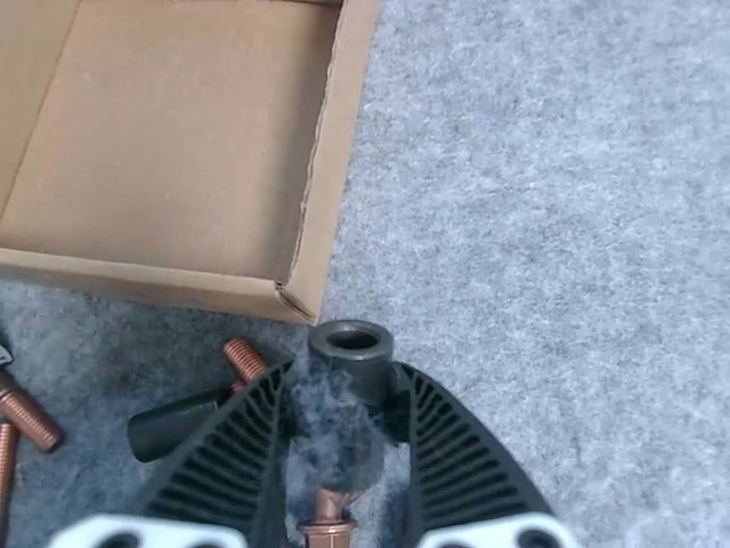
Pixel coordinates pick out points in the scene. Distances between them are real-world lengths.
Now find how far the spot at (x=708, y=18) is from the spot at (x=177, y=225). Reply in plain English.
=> The spot at (x=708, y=18) lies at a distance from the spot at (x=177, y=225) of about 23.8 centimeters.
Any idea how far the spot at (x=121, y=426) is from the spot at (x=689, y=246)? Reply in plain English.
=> The straight-line distance between the spot at (x=121, y=426) and the spot at (x=689, y=246) is 22.6 centimeters.
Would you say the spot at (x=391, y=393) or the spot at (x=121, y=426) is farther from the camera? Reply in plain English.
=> Measured from the camera, the farther of the spot at (x=391, y=393) and the spot at (x=121, y=426) is the spot at (x=121, y=426).
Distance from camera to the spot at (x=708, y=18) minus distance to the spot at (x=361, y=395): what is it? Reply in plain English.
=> In this image, the spot at (x=708, y=18) is behind the spot at (x=361, y=395) by roughly 10.5 centimeters.
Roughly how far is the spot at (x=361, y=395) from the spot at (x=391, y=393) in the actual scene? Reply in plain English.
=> The spot at (x=391, y=393) lies at a distance from the spot at (x=361, y=395) of about 0.9 centimeters.
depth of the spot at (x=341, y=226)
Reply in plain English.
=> Looking through the camera, the spot at (x=341, y=226) is about 21.0 centimeters away.
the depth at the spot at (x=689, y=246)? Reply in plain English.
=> Looking through the camera, the spot at (x=689, y=246) is about 19.2 centimeters away.
